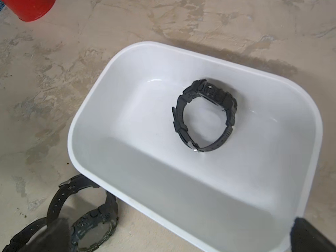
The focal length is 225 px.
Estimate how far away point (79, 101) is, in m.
0.359
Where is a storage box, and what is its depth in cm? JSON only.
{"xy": [87, 123], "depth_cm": 27.8}
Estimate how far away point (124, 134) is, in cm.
31.4
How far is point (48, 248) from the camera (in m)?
0.081
